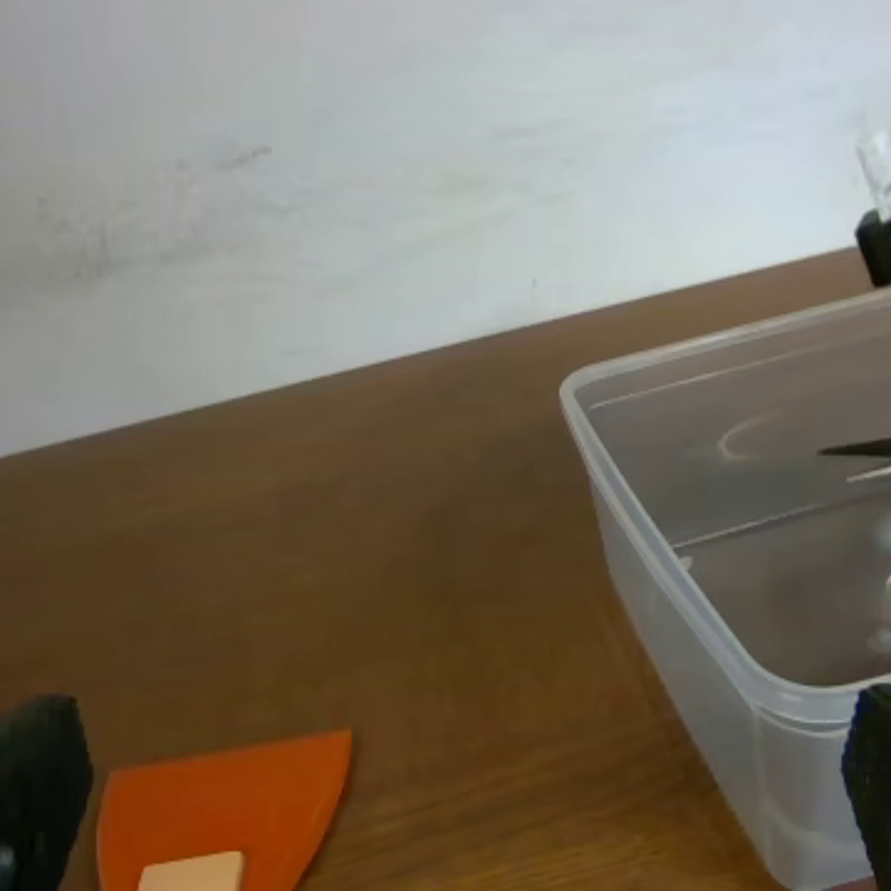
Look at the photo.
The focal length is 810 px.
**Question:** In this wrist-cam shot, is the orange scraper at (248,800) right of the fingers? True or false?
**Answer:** False.

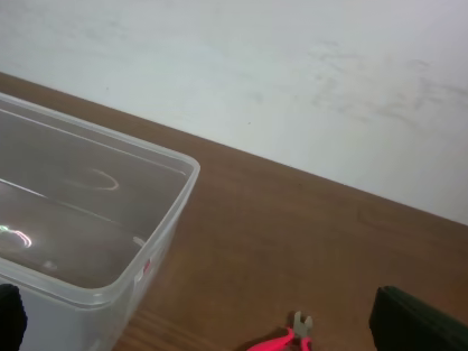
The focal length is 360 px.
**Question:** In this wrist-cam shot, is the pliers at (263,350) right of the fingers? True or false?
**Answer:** True.

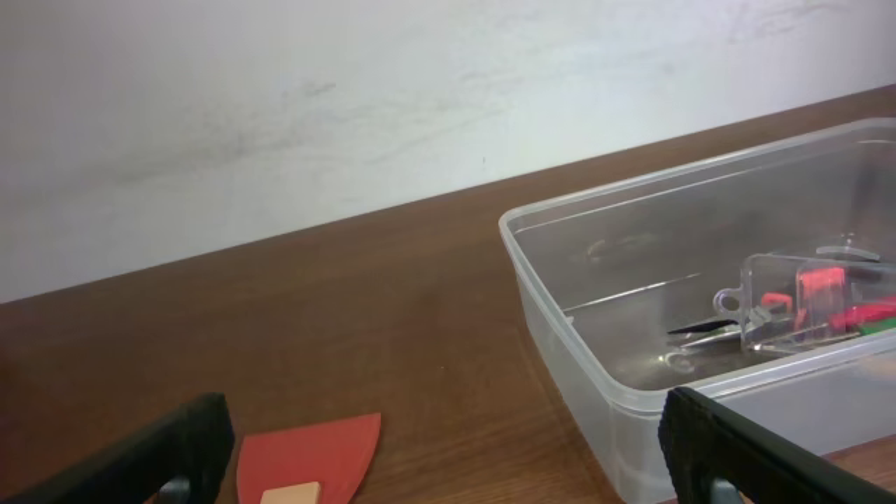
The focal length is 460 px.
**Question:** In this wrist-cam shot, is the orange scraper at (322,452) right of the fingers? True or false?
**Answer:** False.

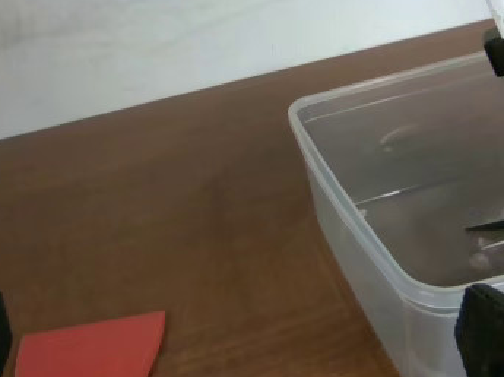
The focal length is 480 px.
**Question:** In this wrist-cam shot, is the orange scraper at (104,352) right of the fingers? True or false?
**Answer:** False.

